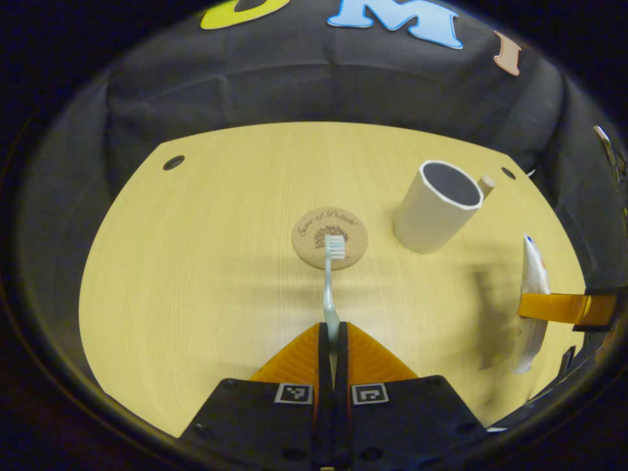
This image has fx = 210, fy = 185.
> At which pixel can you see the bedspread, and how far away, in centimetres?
not visible
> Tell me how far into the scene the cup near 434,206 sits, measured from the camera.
17.4 cm
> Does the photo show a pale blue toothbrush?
yes
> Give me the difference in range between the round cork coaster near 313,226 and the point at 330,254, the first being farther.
9.6 cm
